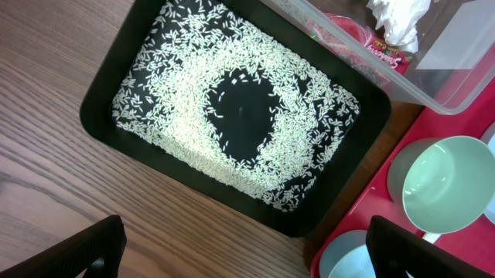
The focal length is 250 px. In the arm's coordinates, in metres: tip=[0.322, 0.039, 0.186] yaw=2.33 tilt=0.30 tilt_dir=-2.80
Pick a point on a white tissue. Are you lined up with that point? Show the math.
White tissue: at (397, 14)
Spot straight below the gripper: (226, 138)
Offset right in the picture ≈ 0.171 m
Offset up in the picture ≈ 0.130 m
Picture right, in the arm's axes = (cos(yaw), sin(yaw)) = (cos(2.33), sin(2.33)) = (-0.688, 0.725)
Picture up, in the arm's axes = (-sin(yaw), cos(yaw)) = (-0.725, -0.688)
Move = offset right × picture right + offset up × picture up = 0.171 × (-0.688, 0.725) + 0.130 × (-0.725, -0.688) = (-0.212, 0.035) m
Goal = tip + move = (0.322, 0.039) + (-0.212, 0.035) = (0.110, 0.074) m
Length of the move = √((-0.212)² + 0.035²) = 0.215 m
Lined up (within 0.02 m)? 0.215 ≥ 0.02, so no
